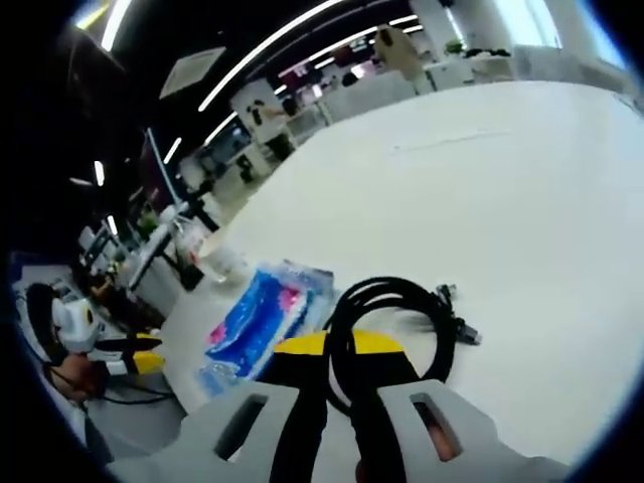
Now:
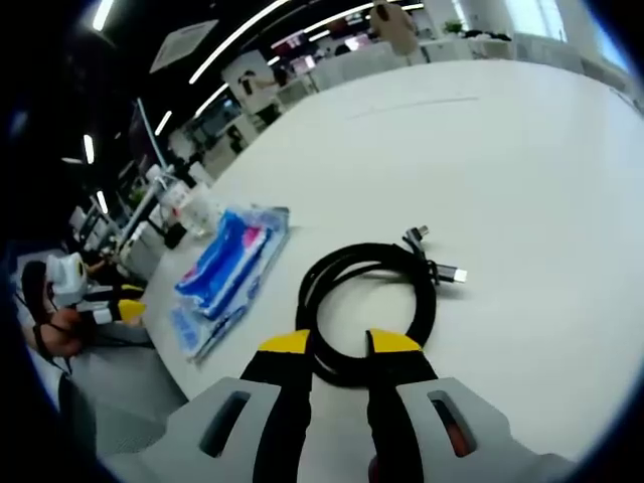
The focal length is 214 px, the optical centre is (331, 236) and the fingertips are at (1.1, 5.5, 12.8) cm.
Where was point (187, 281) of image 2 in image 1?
[218, 345]
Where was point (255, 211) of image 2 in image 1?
[291, 271]
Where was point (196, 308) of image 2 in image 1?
[233, 377]
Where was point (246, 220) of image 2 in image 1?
[282, 281]
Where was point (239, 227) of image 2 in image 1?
[275, 289]
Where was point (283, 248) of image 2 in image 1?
[328, 314]
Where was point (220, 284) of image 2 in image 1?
[259, 351]
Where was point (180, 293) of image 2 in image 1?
[211, 358]
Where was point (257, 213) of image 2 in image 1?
[293, 274]
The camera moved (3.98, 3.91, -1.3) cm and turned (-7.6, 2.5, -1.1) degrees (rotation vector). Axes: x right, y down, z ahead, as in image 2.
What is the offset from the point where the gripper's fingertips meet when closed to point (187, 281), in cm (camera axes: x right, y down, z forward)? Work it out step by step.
In image 1: (218, 345)
Lens distortion: too large to triangulate
Estimated depth ~ 21.1 cm
Right of the camera ~ -17.4 cm
Down from the camera ~ 5.5 cm
From the fingertips = (right, down, depth) - fingertips = (-17.4, 5.5, 21.1) - (1.1, 5.5, 12.8) = (-18.5, 0.0, 8.3) cm
Is that point where the fingertips would close? no
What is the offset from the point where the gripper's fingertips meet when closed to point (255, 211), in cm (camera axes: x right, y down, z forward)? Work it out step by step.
In image 1: (291, 271)
Lens distortion: small
Corrected for the turn = (291, 271) rotated by (7.6, -2.5, 1.1) degrees = (281, 242)
Disparity in y = 242 - 211 = 31 px
Pixels from centre = 242 - 236 = 6 px
Depth = (focal length * move down - pixels from centre * move ahead) / disparity = (214 * 3.91 - 6 * (-1.3)) / 31 = (836.74 - (-7.8)) / 31 = 844.54 / 31 = 27.2 cm
Right of the camera ~ -10.3 cm
Down from the camera ~ -3.3 cm
From the fingertips = (right, down, depth) - fingertips = (-10.3, -3.3, 27.2) - (1.1, 5.5, 12.8) = (-11.4, -8.8, 14.4) cm
Is that point where the fingertips would close? no
